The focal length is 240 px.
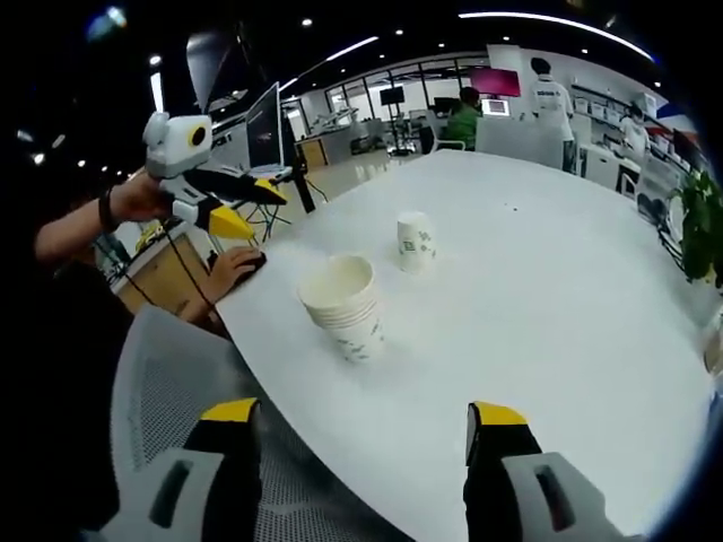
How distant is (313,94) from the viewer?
175.09 inches

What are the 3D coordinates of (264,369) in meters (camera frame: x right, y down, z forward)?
(-0.134, 0.111, 0.291)

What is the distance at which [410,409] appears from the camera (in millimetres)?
218

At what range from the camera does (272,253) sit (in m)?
0.534

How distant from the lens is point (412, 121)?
3592 millimetres

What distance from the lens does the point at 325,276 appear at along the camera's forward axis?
0.821ft

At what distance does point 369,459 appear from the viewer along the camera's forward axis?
18.6 cm

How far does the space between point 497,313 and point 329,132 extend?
4.982m

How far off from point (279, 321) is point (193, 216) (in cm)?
21.5

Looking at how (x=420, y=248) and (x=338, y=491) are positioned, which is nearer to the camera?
(x=338, y=491)

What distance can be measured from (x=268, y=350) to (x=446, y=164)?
889mm

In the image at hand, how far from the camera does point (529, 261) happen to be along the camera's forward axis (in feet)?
1.080

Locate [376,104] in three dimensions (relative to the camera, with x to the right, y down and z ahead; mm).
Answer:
(313, -4167, 4153)

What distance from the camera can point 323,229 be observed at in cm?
56.1

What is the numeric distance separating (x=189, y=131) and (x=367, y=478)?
0.394 meters

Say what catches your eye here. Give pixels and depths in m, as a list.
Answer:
- white counter [565, 281]: 0.276 m
- upside-down paper cup [415, 241]: 0.334 m

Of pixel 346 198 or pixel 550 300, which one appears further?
pixel 346 198

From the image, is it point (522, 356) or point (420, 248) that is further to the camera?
point (420, 248)
